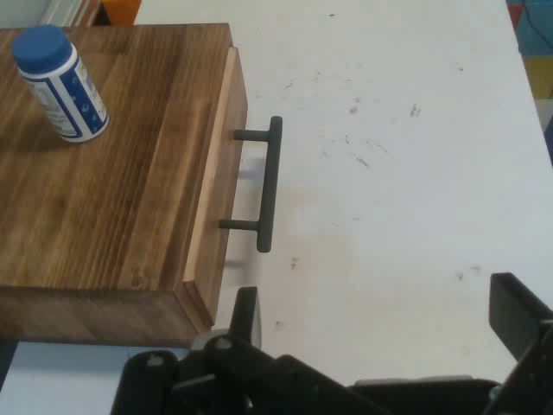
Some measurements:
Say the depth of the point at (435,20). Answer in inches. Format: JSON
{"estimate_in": 32.0}

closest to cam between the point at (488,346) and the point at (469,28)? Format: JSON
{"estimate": "point at (488,346)"}

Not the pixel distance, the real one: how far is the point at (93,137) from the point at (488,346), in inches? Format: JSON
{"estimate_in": 17.5}

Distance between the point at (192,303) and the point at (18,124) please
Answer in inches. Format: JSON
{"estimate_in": 10.6}

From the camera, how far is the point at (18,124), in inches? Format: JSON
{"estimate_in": 21.7}

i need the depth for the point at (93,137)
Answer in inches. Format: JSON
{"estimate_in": 20.8}

